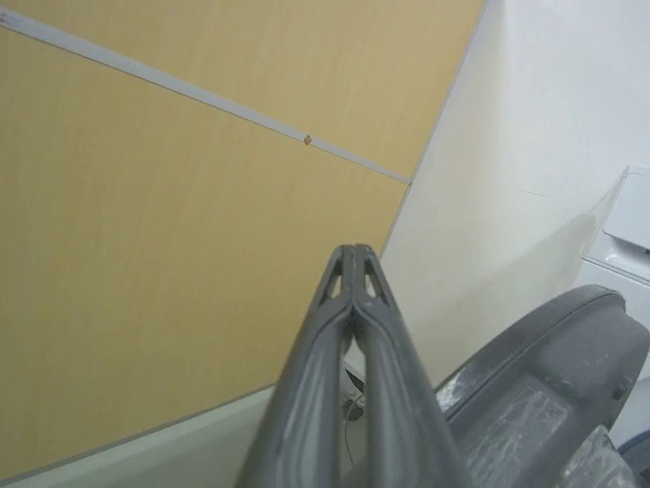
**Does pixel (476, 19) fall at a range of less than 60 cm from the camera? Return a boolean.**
False

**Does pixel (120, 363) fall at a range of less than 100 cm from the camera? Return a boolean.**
True

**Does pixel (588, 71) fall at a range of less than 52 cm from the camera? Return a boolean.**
False

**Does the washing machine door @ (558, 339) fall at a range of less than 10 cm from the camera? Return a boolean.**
False

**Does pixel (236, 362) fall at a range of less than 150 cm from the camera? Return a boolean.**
True

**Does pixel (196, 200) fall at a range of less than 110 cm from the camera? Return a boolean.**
True

